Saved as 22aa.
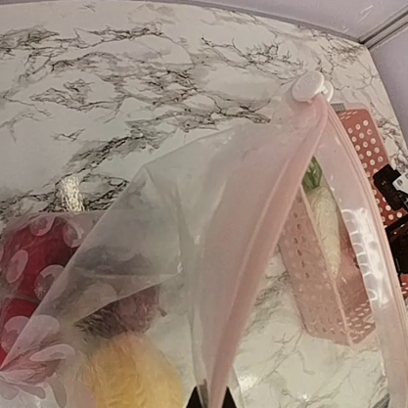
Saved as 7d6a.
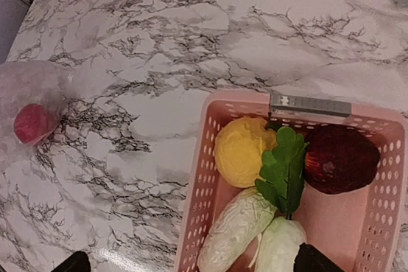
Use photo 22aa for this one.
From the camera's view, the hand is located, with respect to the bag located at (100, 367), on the right.
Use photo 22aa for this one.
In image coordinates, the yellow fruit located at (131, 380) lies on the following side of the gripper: left.
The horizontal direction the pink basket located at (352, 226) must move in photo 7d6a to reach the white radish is left.
